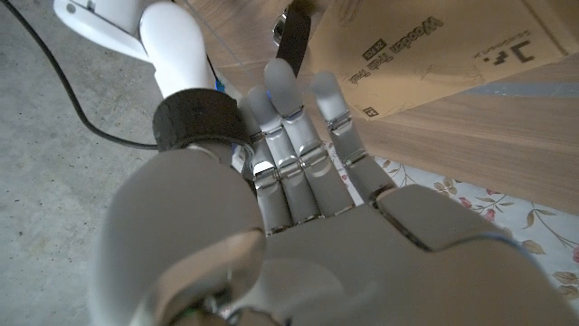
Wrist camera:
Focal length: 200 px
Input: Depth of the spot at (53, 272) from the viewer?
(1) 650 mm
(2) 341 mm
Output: (1) 650 mm
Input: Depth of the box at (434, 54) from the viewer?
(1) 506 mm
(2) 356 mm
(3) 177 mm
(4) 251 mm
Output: (3) 177 mm
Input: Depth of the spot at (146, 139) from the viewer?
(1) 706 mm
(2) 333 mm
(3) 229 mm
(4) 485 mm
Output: (1) 706 mm
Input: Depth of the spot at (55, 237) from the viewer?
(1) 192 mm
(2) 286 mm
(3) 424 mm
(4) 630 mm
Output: (4) 630 mm
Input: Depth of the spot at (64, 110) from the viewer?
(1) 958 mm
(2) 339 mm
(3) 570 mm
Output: (3) 570 mm
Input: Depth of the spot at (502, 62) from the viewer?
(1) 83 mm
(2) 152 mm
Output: (2) 152 mm
